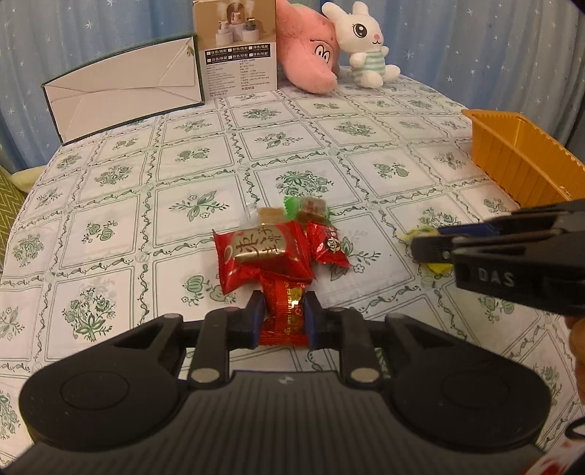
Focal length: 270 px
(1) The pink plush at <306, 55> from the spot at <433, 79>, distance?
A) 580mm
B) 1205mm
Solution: A
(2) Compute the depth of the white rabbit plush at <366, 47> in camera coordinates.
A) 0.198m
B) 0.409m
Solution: B
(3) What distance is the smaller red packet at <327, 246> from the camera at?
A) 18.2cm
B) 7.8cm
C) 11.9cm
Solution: A
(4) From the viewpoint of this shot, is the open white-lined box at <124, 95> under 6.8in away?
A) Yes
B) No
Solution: B
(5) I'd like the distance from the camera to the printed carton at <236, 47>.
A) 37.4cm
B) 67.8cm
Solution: A
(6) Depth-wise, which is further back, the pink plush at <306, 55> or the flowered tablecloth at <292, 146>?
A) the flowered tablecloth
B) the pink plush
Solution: B
